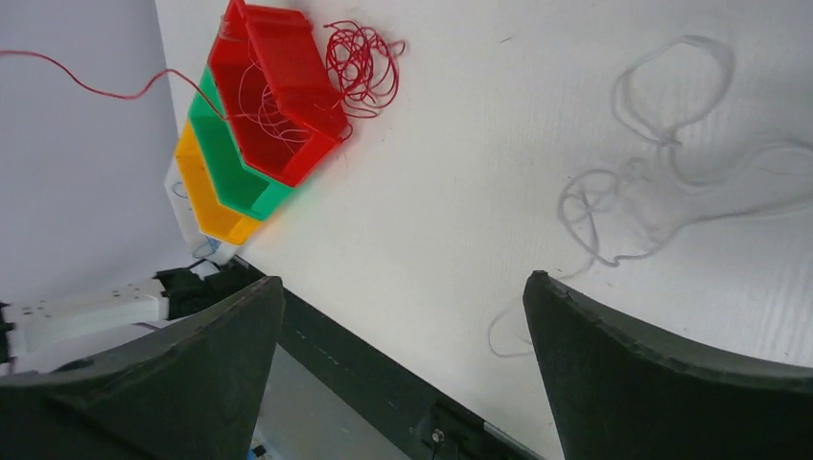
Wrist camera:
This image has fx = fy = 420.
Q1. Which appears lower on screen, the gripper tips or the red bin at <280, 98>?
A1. the gripper tips

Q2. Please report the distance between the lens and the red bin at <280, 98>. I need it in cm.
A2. 39.9

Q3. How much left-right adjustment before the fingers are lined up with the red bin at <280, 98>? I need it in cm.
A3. 12.2 left

